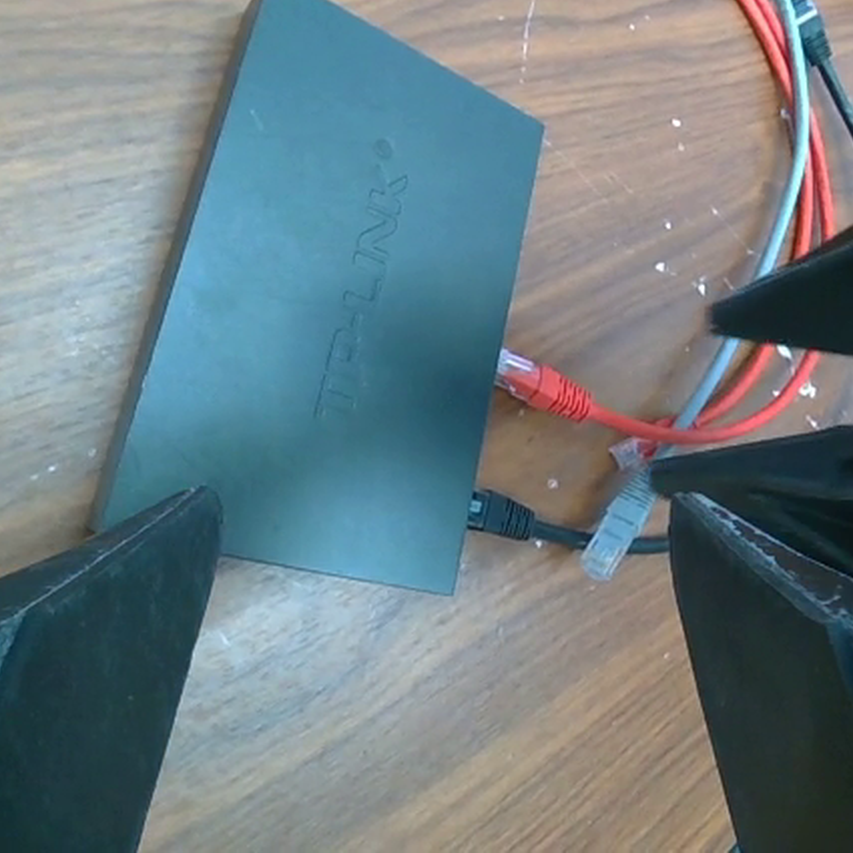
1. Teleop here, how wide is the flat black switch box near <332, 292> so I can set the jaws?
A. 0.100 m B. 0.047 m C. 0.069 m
A. 0.100 m
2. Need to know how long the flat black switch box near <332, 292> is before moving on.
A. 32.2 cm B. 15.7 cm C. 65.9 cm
B. 15.7 cm
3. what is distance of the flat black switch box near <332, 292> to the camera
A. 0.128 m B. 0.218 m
B. 0.218 m
